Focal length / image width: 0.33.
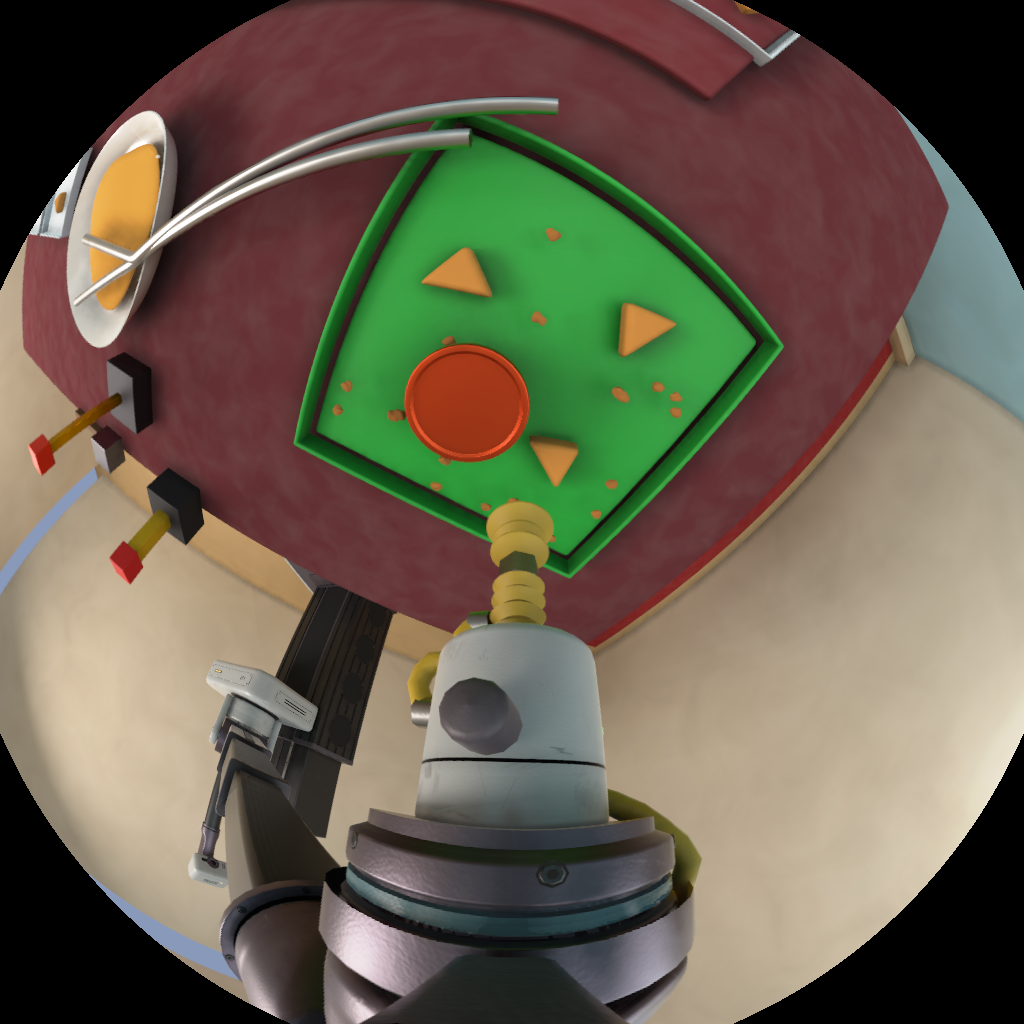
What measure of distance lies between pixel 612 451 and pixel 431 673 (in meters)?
0.285

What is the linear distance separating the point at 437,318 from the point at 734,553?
164.3cm

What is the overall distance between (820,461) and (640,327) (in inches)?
60.81

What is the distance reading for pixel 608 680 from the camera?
173.0cm

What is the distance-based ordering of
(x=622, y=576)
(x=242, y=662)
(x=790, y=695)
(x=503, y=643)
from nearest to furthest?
1. (x=503, y=643)
2. (x=622, y=576)
3. (x=790, y=695)
4. (x=242, y=662)

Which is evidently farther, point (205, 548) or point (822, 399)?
point (205, 548)

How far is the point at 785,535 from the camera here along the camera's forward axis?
1.138 m

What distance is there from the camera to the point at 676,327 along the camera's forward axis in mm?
240

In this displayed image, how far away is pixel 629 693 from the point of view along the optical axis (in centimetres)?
154.3

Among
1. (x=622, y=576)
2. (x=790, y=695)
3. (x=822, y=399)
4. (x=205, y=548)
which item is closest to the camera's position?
(x=822, y=399)

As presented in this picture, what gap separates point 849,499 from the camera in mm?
875

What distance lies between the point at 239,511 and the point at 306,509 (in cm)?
14.8

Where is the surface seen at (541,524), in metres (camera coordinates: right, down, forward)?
(0.010, 0.004, 0.119)

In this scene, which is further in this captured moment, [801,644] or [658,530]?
[801,644]

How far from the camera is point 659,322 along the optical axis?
0.221 meters

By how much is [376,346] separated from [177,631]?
2246 mm

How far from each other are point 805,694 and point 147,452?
191.3 cm

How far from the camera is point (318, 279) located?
0.227 meters

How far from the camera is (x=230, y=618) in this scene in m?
1.489

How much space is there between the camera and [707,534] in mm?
399

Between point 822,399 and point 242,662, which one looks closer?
point 822,399

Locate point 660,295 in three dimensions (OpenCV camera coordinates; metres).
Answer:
(0.126, -0.183, 0.224)

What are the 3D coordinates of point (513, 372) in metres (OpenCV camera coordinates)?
(0.001, -0.097, 0.219)
